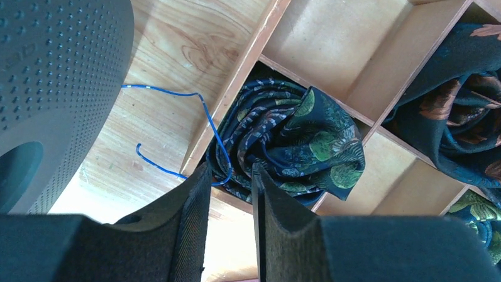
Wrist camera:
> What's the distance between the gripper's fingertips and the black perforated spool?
99 mm
